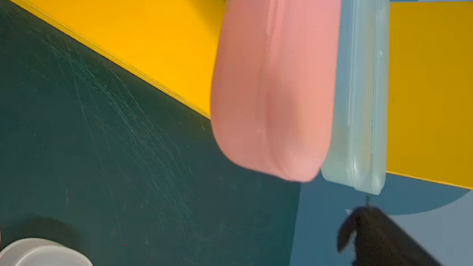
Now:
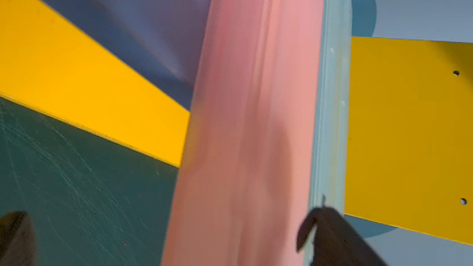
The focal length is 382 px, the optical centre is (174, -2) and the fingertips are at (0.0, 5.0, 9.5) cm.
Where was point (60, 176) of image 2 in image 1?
[117, 113]
